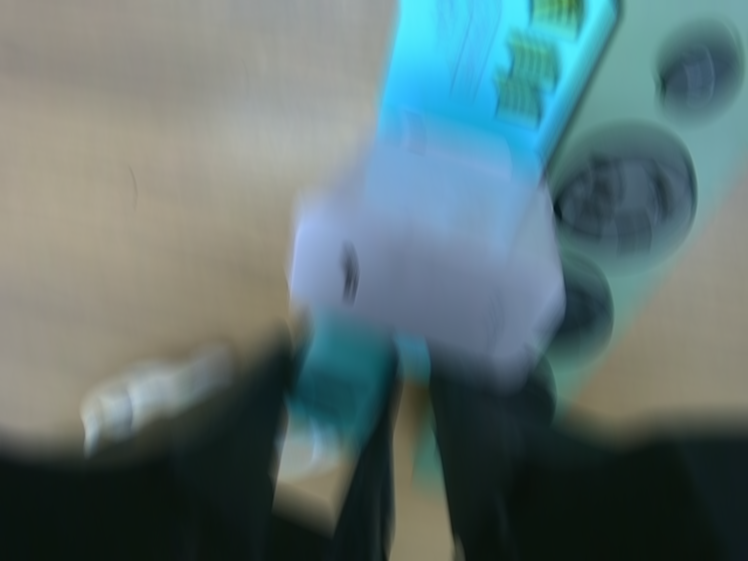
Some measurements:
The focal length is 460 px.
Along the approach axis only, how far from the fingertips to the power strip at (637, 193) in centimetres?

1.9

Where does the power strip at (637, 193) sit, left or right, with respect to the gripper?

right

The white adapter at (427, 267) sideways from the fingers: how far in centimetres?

right 1.6

